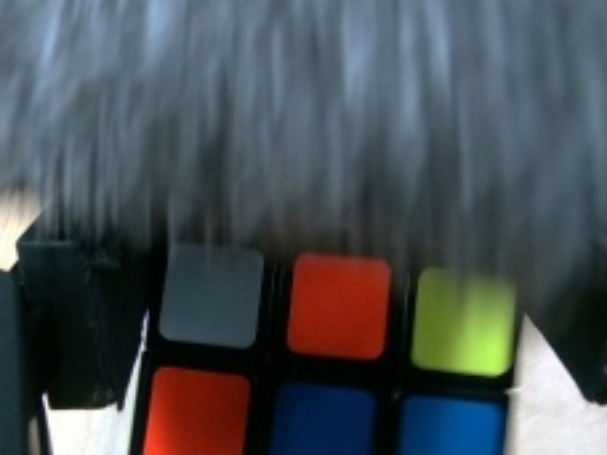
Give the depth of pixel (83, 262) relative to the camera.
about 2.8 inches
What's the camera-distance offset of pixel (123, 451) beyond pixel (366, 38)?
about 4.4 inches
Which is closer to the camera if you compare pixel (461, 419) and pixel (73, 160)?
pixel (73, 160)
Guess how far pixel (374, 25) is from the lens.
about 2.8 inches
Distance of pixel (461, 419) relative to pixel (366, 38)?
about 2.3 inches
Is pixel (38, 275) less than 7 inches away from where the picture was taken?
yes
